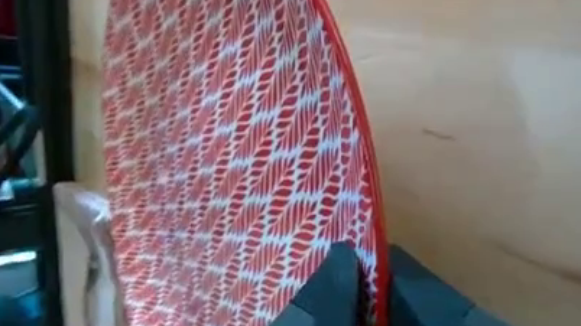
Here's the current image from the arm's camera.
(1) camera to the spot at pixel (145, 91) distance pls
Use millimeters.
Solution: 197 mm
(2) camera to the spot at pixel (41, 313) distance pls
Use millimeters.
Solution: 414 mm
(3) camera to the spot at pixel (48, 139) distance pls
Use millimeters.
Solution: 372 mm
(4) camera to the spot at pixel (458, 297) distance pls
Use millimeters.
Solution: 74 mm
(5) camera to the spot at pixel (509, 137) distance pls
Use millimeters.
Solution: 97 mm
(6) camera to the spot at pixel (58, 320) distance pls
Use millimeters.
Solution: 418 mm
